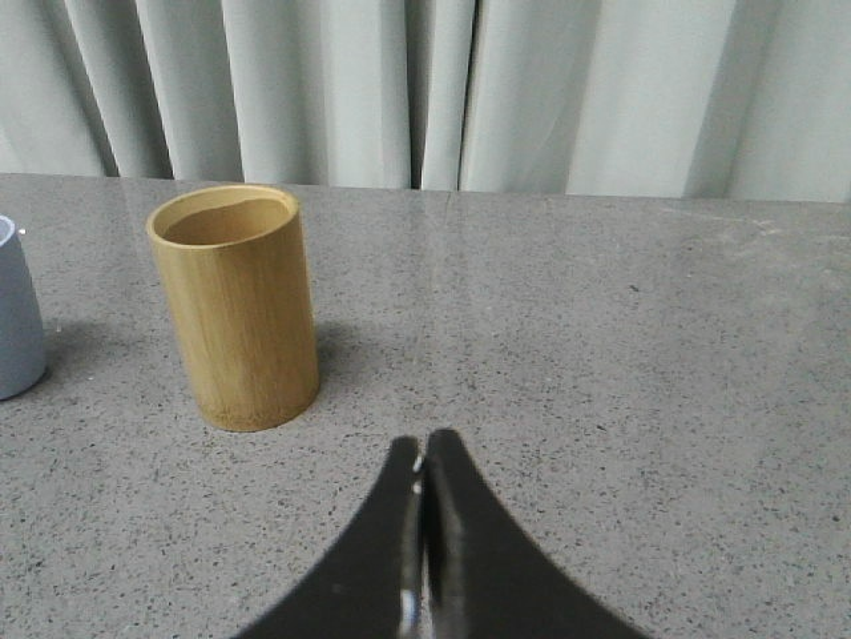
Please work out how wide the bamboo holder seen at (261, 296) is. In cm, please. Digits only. 7.6
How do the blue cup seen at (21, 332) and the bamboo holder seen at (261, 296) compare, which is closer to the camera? bamboo holder
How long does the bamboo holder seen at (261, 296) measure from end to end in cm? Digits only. 14.7
